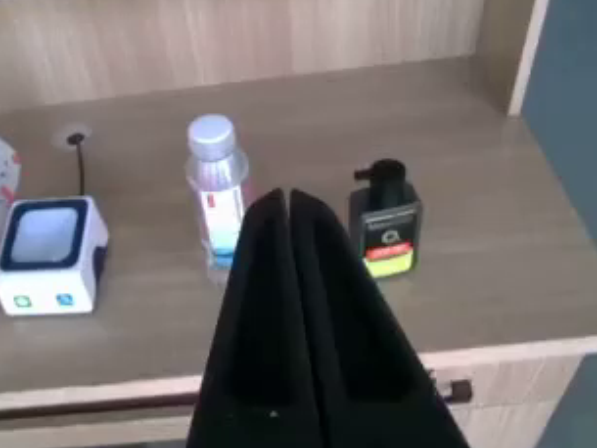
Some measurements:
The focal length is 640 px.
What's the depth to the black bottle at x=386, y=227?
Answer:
approximately 61.1 cm
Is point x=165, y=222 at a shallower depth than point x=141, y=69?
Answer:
yes
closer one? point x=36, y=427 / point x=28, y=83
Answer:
point x=36, y=427
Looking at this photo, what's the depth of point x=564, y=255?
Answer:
approximately 68.4 cm
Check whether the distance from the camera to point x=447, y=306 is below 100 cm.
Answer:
yes
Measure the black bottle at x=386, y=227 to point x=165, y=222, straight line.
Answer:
approximately 26.3 cm
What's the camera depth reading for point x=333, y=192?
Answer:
approximately 75.1 cm
